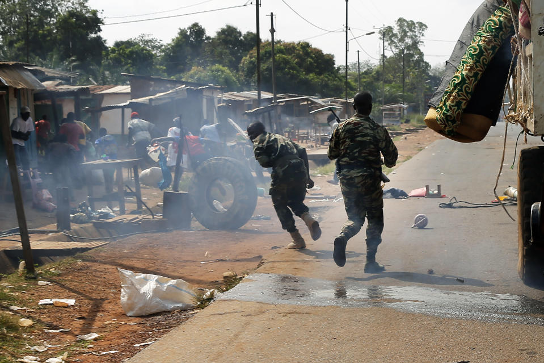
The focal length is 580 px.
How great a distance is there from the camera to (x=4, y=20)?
52.7m

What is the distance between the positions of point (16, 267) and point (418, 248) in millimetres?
5023

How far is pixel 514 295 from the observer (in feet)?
15.8

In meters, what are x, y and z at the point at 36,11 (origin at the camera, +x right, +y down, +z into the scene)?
(-21.49, -15.45, 53.12)

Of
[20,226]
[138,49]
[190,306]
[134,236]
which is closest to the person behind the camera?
[190,306]

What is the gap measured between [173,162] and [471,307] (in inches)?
406

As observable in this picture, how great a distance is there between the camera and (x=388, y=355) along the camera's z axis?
354cm

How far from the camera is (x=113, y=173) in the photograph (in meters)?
12.9

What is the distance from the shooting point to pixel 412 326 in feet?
13.2

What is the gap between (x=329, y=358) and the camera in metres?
3.54

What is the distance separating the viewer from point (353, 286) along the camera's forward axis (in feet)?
17.4

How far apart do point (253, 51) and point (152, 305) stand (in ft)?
198

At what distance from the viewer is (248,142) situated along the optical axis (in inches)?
534

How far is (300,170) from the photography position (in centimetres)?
726

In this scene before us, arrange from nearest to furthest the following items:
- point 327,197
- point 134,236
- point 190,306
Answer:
point 190,306 → point 134,236 → point 327,197

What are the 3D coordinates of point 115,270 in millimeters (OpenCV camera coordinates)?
(-1854, 1048, 6906)

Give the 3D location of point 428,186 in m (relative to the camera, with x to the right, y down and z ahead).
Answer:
(3.07, 0.10, 11.45)

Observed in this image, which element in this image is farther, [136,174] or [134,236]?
[136,174]

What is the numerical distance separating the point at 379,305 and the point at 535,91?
1938 millimetres

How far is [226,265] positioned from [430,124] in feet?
11.5

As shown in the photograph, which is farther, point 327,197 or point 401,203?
point 327,197

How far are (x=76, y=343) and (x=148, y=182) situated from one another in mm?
10599

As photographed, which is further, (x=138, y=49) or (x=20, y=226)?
(x=138, y=49)
